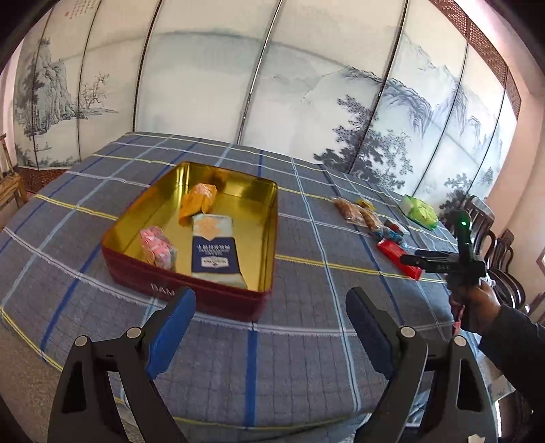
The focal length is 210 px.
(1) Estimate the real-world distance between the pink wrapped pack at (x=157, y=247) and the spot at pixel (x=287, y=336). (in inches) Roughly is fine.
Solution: 6 in
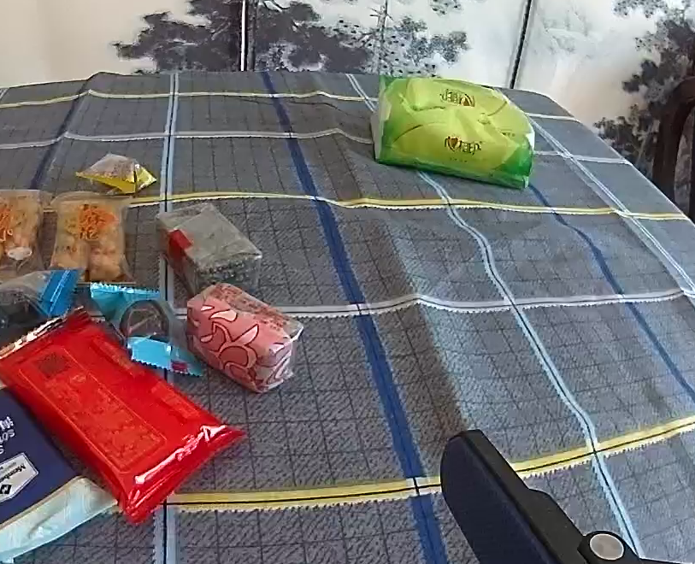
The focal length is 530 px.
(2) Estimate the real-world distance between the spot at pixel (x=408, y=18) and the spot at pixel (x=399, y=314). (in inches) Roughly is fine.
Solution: 25 in
